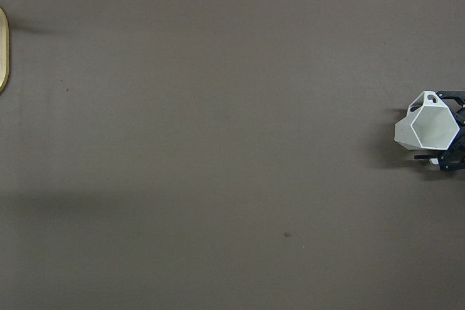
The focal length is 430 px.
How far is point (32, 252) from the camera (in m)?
0.83
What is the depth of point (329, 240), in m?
0.84
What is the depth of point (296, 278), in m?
0.83
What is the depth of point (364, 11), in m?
0.88
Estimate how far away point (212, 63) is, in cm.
87.2
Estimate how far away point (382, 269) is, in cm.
83.7
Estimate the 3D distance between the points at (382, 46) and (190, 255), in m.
0.57
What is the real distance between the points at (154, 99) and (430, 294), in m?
0.66
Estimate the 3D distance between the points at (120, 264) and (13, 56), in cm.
46.7
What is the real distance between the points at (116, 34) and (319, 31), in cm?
41.7
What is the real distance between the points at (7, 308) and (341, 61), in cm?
81.7
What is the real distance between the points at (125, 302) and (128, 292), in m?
0.02
